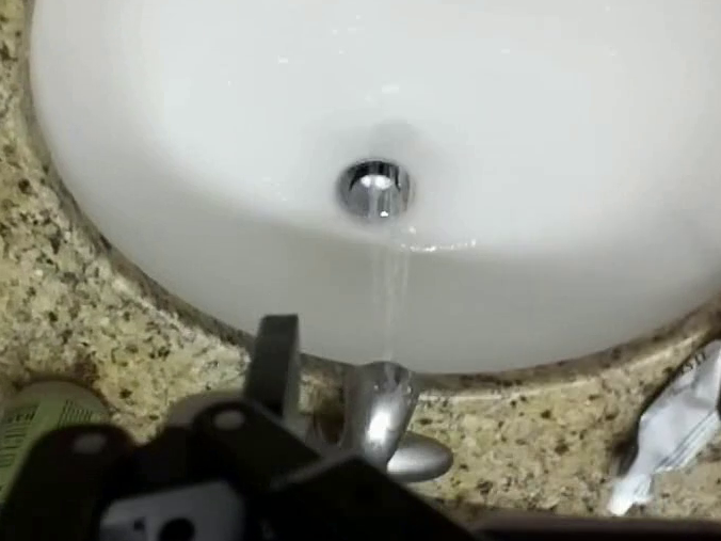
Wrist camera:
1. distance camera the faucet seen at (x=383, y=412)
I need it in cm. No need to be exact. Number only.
43
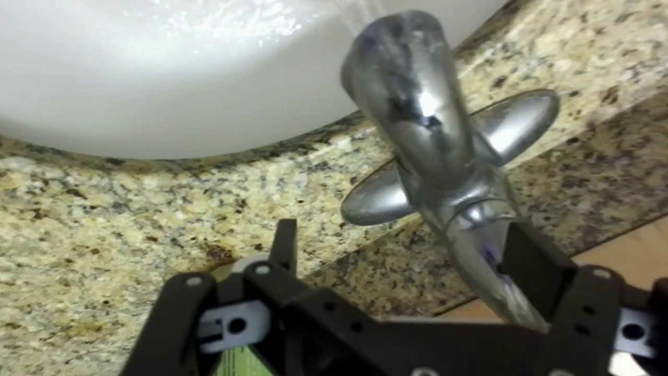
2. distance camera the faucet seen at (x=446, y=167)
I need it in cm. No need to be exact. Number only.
17
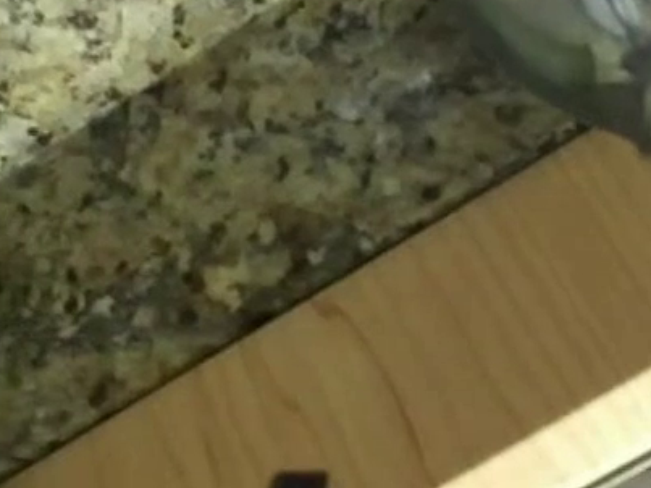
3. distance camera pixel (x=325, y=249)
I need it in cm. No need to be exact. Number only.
27
